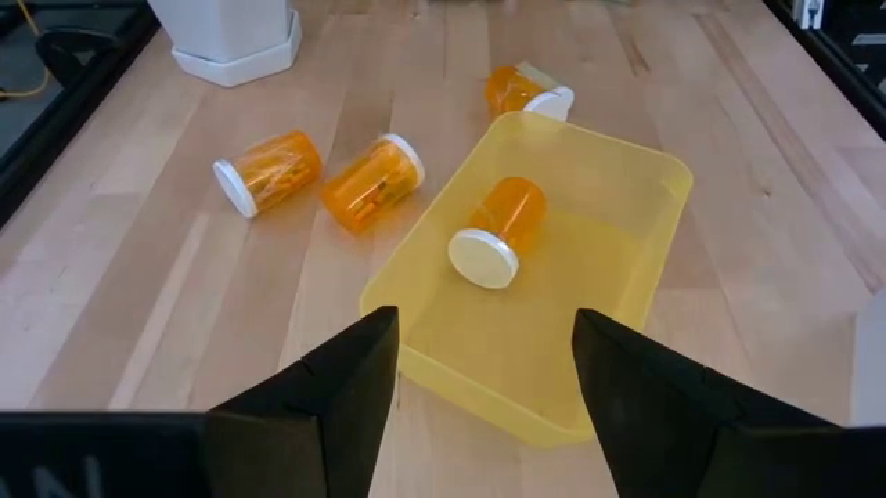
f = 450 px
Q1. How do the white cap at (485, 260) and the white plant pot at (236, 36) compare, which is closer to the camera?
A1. white cap

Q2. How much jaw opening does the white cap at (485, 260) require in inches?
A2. 1.8

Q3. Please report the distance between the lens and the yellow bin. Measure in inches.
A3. 10.9

